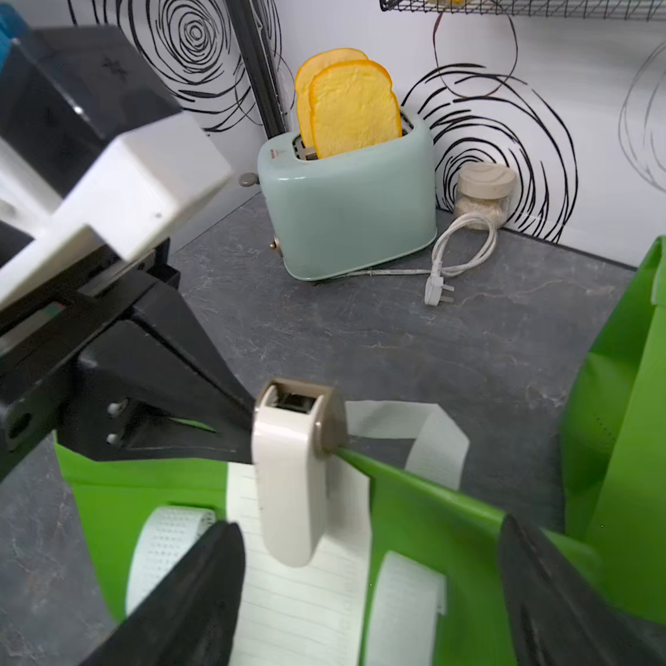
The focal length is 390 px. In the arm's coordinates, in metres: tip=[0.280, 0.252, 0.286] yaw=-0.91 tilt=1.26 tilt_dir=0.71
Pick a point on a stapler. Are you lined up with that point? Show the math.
Stapler: pixel (291, 480)
Where the gripper would land, going straight down: (402, 616)
Offset right in the picture: about -0.033 m
Offset up in the picture: about 0.027 m
Picture right, in the arm's axes = (cos(yaw), sin(yaw)) = (cos(-0.91), sin(-0.91)) = (0.614, -0.790)
Picture up, in the arm's axes = (-sin(yaw), cos(yaw)) = (0.790, 0.614)
Move = offset right * picture right + offset up * picture up = -0.033 * (0.614, -0.790) + 0.027 * (0.790, 0.614) = (0.001, 0.043) m
Goal = tip + move = (0.280, 0.252) + (0.001, 0.043) = (0.281, 0.295) m
Distance to move = sqrt(0.001^2 + 0.043^2) = 0.043 m
Lined up (within 0.02 m)? 0.043 >= 0.02, so no
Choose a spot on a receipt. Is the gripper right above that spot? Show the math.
Receipt: pixel (299, 607)
Where the gripper would land, going straight down: (402, 616)
Offset right in the picture: about -0.047 m
Offset up in the picture: about 0.006 m
Picture right, in the arm's axes = (cos(yaw), sin(yaw)) = (cos(-0.91), sin(-0.91)) = (0.614, -0.790)
Picture up, in the arm's axes = (-sin(yaw), cos(yaw)) = (0.790, 0.614)
Move = offset right * picture right + offset up * picture up = -0.047 * (0.614, -0.790) + 0.006 * (0.790, 0.614) = (-0.024, 0.041) m
Goal = tip + move = (0.280, 0.252) + (-0.024, 0.041) = (0.256, 0.293) m
Distance to move = sqrt((-0.024)^2 + 0.041^2) = 0.048 m
Lined up (within 0.02 m)? 0.048 >= 0.02, so no
